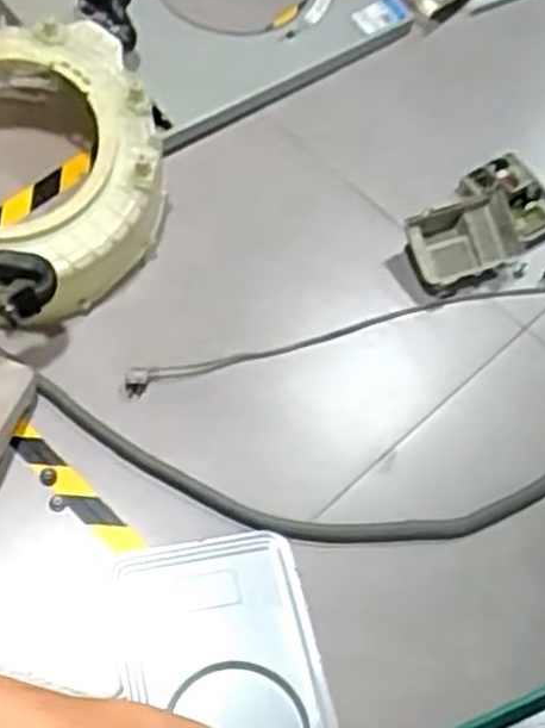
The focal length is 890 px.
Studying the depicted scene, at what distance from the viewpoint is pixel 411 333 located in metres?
1.62

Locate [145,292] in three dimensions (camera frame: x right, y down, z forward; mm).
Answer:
(-233, -123, 1650)

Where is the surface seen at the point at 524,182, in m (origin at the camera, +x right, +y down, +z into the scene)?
(0.432, -0.301, 1.738)

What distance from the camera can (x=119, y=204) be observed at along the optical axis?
4.902ft

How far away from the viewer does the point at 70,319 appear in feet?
5.08

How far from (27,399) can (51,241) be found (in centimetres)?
26.2

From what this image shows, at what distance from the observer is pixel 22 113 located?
1.78 metres

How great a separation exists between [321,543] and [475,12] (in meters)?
1.15

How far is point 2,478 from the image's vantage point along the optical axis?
1.39m

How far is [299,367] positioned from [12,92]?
76.8 cm

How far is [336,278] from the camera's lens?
1.65 m

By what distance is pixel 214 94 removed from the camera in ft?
6.56

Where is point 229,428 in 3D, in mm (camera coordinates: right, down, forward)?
(-74, 108, 1474)

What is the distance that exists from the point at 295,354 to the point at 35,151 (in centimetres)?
63.5

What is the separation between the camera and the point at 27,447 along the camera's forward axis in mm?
1409

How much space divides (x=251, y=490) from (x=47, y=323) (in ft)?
1.51

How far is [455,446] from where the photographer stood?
1.53 metres
